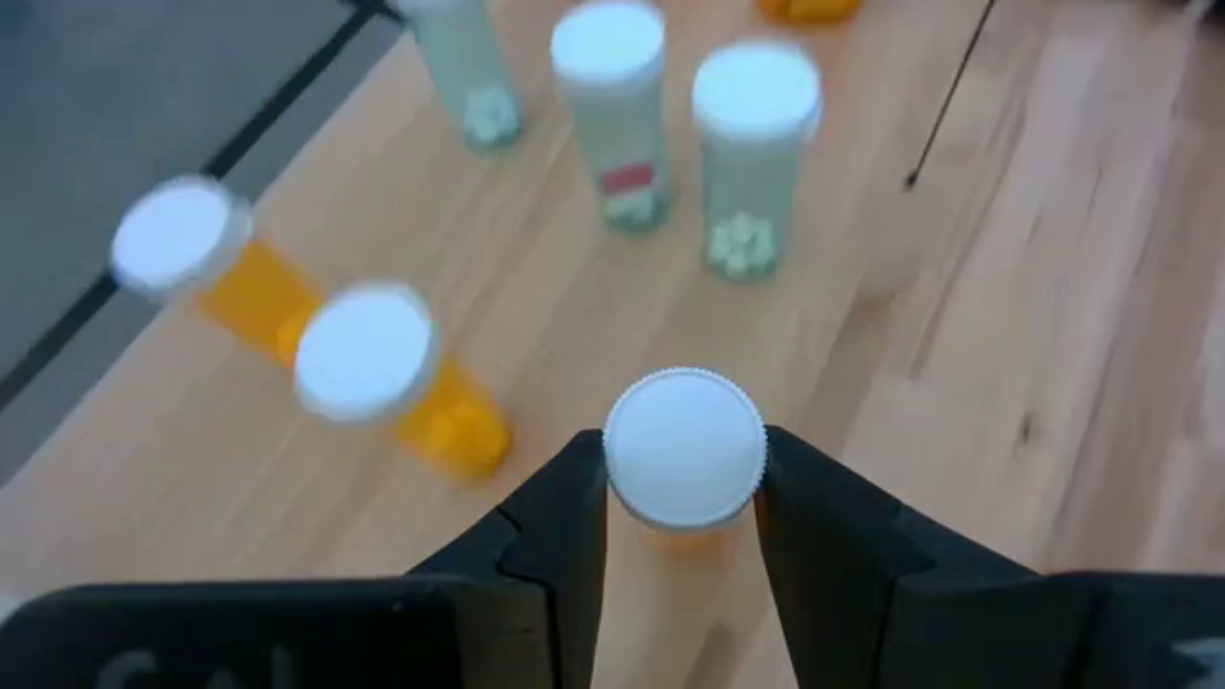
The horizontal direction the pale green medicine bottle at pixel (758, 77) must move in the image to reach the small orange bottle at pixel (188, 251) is left.
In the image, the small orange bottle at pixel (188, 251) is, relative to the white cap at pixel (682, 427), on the left.
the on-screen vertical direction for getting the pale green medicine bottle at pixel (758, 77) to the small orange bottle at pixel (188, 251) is down
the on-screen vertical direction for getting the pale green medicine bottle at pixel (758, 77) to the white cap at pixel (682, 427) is down
